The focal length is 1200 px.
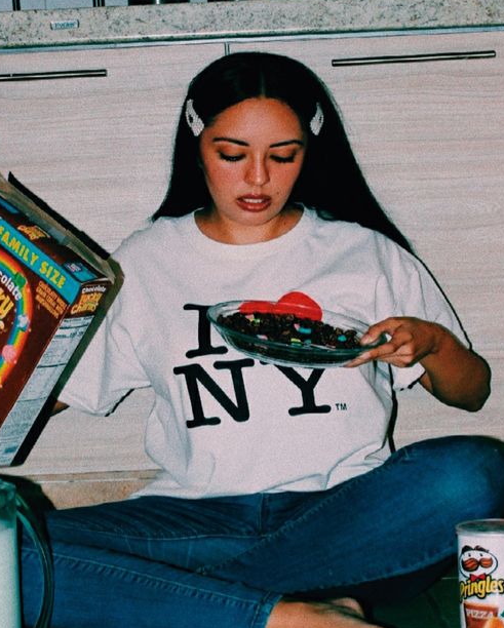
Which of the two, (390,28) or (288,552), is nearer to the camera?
(288,552)

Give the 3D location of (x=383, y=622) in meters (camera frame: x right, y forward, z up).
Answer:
(0.16, 1.47, -0.38)

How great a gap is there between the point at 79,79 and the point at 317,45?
1.10ft

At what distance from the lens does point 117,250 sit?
5.23 feet

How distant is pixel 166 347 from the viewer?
1511mm

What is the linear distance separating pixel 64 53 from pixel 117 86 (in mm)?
86

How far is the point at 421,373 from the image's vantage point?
5.00ft

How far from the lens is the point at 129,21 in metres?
1.66

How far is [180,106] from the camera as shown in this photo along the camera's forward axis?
1.69m

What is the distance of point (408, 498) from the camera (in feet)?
4.45

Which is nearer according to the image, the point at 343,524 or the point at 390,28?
the point at 343,524

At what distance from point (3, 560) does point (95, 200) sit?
0.65m

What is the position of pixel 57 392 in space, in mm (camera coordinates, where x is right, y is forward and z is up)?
(-252, 1544, -102)

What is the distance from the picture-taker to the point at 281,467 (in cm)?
144

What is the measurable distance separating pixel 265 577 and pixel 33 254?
0.47m

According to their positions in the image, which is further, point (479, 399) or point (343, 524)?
point (479, 399)

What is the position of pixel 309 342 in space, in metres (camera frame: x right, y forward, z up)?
(0.06, 1.31, -0.03)

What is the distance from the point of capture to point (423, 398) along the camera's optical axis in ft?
5.71

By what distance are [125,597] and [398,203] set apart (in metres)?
0.71

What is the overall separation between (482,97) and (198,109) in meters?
0.43

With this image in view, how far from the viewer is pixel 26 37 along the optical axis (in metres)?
1.65
